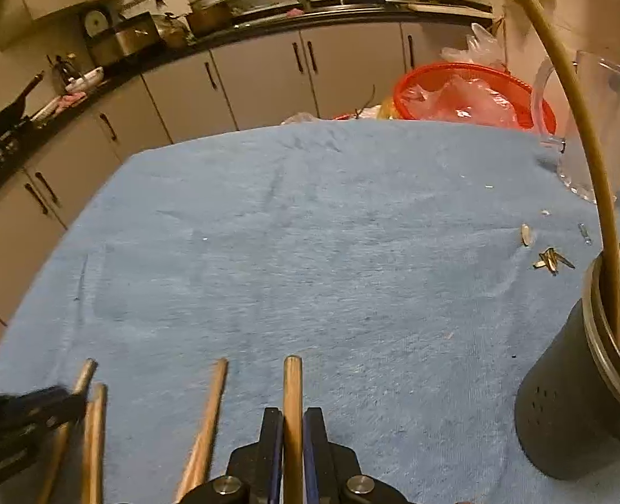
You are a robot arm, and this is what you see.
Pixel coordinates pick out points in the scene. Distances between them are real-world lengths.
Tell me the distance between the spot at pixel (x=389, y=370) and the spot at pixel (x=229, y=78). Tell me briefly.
Roughly 142.2 centimetres.
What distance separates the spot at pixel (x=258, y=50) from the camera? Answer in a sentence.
That's 119.5 centimetres.
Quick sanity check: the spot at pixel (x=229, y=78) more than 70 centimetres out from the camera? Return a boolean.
true
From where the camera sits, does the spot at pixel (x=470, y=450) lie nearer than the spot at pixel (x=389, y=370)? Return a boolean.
true
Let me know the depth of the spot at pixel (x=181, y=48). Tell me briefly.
Approximately 123.0 centimetres.
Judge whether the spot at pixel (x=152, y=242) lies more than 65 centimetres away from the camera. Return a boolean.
false
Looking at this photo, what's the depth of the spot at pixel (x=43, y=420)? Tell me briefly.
12.4 centimetres, roughly.
